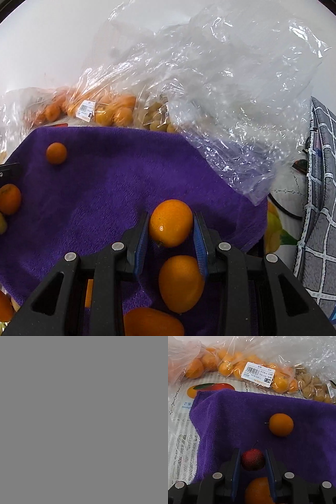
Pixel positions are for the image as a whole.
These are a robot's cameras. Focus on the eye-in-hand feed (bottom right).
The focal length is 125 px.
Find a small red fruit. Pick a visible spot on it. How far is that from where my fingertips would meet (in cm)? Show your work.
Where the fingertips would meet: at (252, 452), depth ≈ 13.1 cm
Small red fruit: at (252, 459), depth ≈ 10.8 cm
Forward = object depth - fingertip depth = 10.8 - 13.1 = -2.3 cm
Right of the fingertips ≈ 0.0 cm
Down from the fingertips ≈ 0.0 cm
Distance = √(forward² + right² + down²) = √((-2.3)² + 0.0² + 0.0²) = 2.3 cm
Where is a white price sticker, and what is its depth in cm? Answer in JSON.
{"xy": [258, 374], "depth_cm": 22.4}
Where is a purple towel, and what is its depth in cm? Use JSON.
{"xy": [315, 421], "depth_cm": 20.4}
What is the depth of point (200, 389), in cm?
19.7
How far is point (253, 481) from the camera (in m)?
0.11
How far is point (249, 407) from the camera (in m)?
0.16
